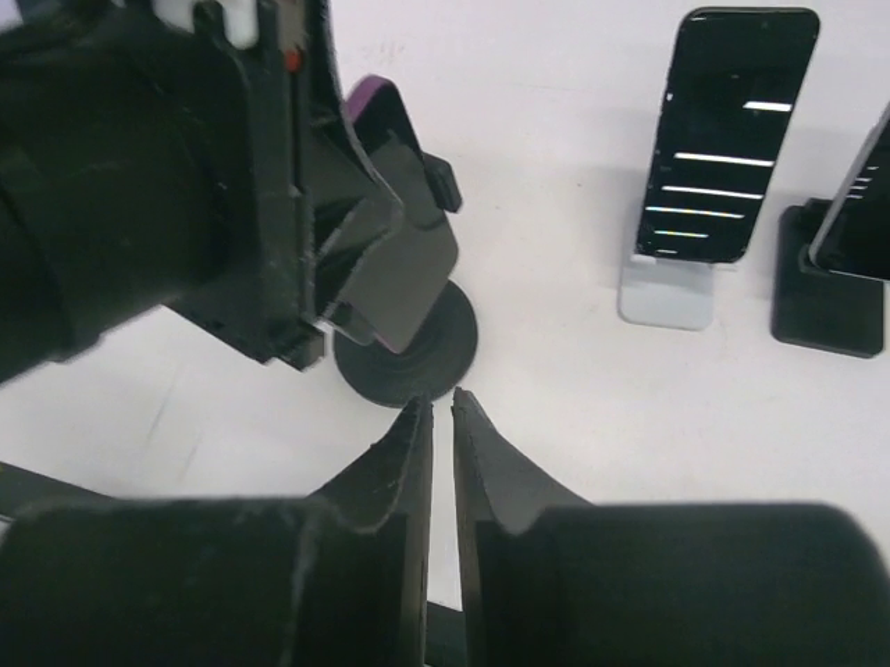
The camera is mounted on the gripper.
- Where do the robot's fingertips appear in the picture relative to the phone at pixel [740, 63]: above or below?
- In the picture, the robot's fingertips are below the phone at pixel [740, 63].
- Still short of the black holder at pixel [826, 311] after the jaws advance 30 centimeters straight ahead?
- no
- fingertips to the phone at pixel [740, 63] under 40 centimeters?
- yes
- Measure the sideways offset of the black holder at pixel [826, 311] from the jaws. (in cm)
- From here, 27.2 centimeters to the right.
